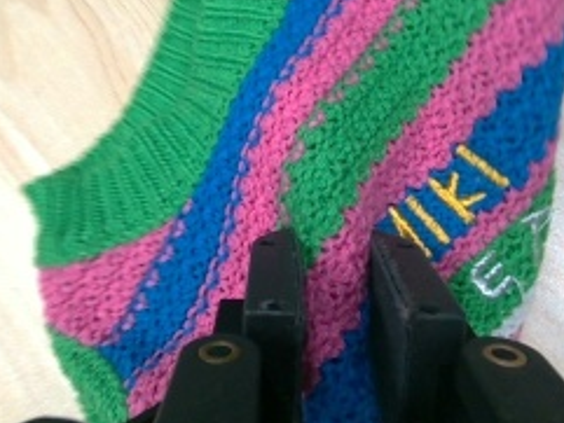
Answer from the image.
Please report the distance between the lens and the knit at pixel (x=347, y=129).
Approximately 3.9 inches.
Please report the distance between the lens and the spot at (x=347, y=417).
Approximately 3.3 inches.
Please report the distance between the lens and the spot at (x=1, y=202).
Approximately 6.0 inches.
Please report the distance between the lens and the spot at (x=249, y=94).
Approximately 4.5 inches.
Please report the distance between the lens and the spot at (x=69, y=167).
Approximately 5.6 inches.
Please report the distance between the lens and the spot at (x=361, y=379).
Approximately 3.4 inches.
